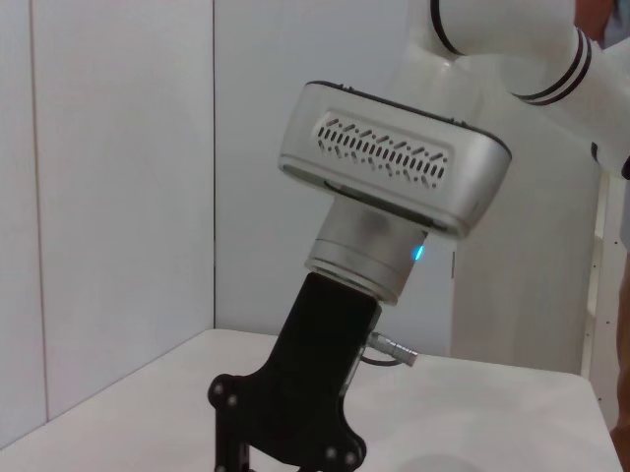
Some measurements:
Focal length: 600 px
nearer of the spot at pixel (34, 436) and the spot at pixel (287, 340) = The spot at pixel (287, 340).
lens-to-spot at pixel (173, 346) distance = 91.2 cm.
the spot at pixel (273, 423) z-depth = 32.9 cm.
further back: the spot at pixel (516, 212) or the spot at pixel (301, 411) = The spot at pixel (516, 212).
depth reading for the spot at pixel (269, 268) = 100.2 cm.
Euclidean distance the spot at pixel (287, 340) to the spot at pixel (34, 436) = 43.5 cm.
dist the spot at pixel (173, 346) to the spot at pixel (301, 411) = 62.4 cm.
